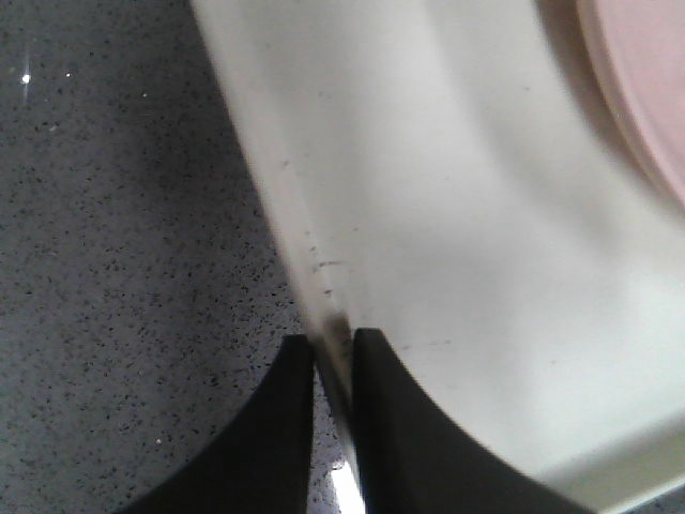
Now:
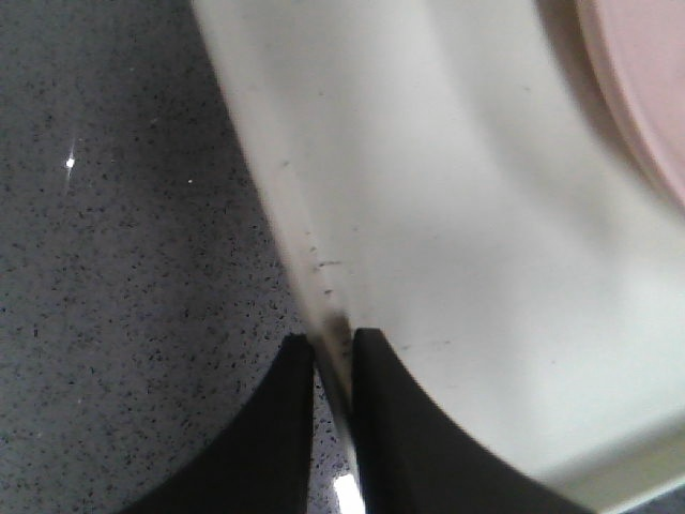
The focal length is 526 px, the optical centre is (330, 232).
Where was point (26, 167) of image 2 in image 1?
out of view
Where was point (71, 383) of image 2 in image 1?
[28, 294]
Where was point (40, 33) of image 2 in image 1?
out of view
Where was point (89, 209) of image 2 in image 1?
[45, 123]
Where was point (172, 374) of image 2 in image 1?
[129, 283]
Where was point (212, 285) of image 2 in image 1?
[167, 197]
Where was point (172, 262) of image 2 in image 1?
[128, 175]
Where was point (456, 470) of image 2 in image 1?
on the gripper
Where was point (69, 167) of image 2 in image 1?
[25, 83]
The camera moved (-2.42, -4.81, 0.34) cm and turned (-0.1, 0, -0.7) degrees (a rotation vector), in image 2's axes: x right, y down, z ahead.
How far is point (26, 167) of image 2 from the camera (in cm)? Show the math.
Same point in image 1: out of view, so can't triangulate
Depth by eye ~ 28.4 cm
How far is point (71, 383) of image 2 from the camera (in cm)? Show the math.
Same point in image 1: (28, 294)
Lens distortion: small
Without the rotation = (28, 294) rotated by (0.1, 0, 0.7) degrees = (27, 289)
Parallax in y = 289 - 383 = -94 px
Pixels from centre = 289 - 232 = 57 px
Depth = (focal length * move down - pixels from centre * move ahead) / parallax = (526 * (-4.81) - 57 * 0.34) / (-94) = (-2530.06 - 19.38) / (-94) = -2549.44 / (-94) = 27.1 cm
